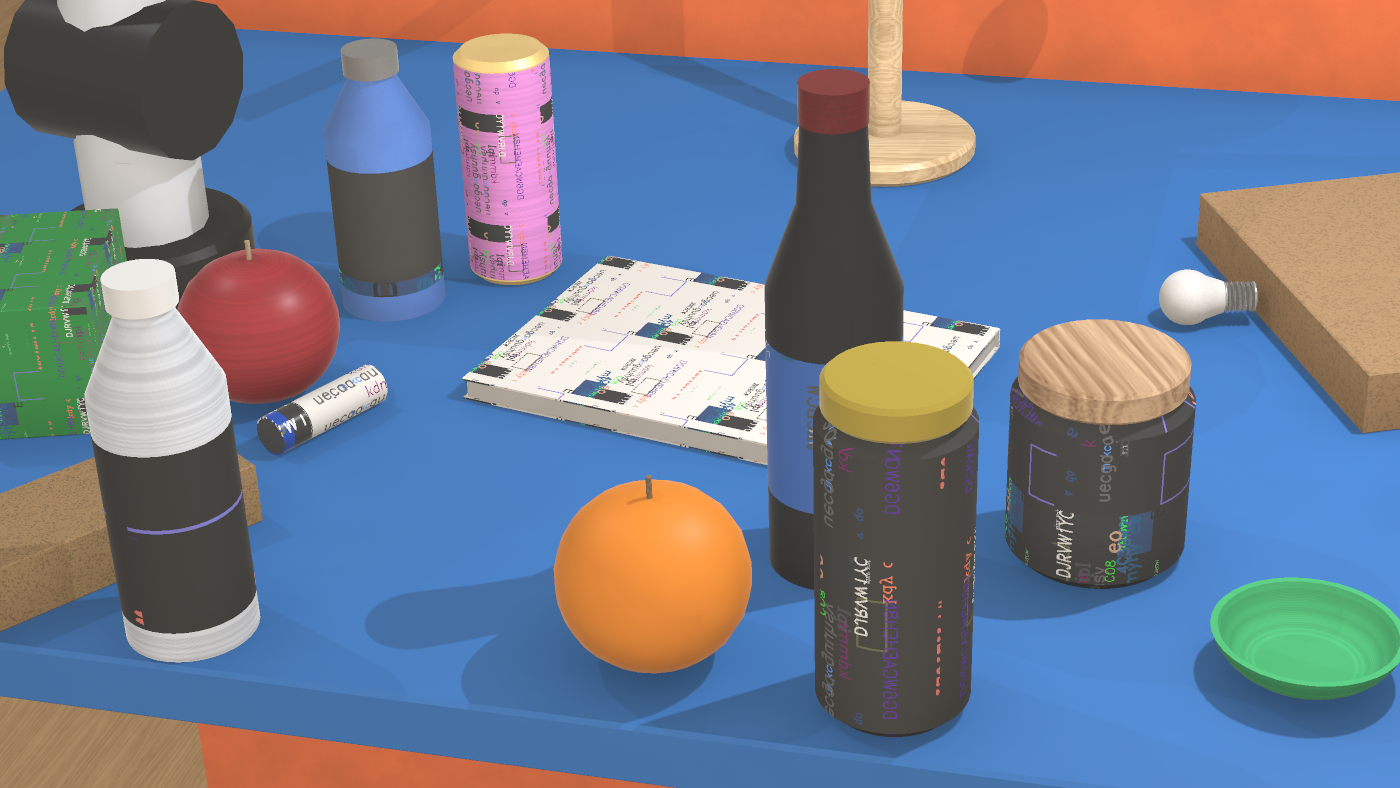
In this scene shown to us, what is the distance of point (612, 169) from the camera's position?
4.871 ft

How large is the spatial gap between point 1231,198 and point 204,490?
63.3 cm

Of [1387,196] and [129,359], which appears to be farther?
[1387,196]

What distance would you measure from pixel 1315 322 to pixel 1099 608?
9.98 inches

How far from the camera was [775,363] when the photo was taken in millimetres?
1019

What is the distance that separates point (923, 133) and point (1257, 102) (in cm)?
23.6

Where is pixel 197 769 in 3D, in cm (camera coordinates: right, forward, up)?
(-47.1, 221.6, -35.2)

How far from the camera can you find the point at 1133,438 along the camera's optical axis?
1.011 metres

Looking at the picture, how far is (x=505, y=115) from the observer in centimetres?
128.9

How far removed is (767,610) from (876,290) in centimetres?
15.5

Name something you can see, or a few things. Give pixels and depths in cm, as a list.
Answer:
- bottle (169,474): 98.1 cm

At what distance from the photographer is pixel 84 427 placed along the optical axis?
120.3cm

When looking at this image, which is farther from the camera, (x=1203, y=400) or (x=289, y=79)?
(x=289, y=79)

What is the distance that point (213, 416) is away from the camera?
984 millimetres

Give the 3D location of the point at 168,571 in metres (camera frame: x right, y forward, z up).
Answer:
(-0.225, 1.002, -0.075)

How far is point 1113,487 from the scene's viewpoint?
102.1 cm

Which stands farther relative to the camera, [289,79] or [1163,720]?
[289,79]

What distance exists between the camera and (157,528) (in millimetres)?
992
